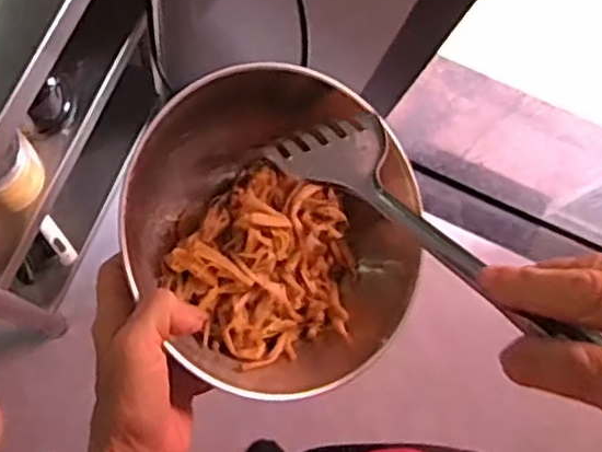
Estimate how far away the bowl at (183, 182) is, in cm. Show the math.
Edge pixels: (269, 61), (269, 401)
True size ≈ 20.2 cm
Apparent size = 401 - 61 = 340 px
Focal length ≈ 730 px
Distance from the camera = focal length * true size / apparent size = 730 * 20.2 / 340 = 43.4 cm
